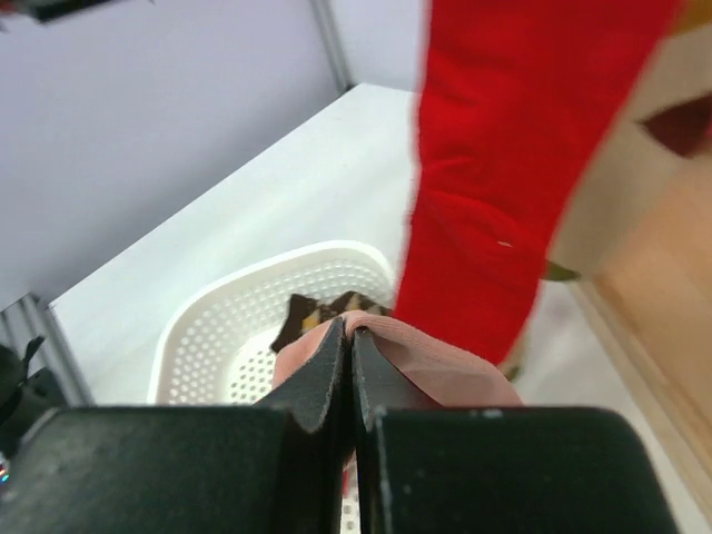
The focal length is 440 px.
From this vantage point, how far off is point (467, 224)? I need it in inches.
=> approximately 7.9 inches
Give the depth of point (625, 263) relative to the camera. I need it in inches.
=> approximately 17.0 inches
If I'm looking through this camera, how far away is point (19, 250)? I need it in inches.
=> approximately 26.7 inches
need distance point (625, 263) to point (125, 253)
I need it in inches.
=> approximately 27.8 inches
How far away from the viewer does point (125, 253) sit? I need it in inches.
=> approximately 28.0 inches
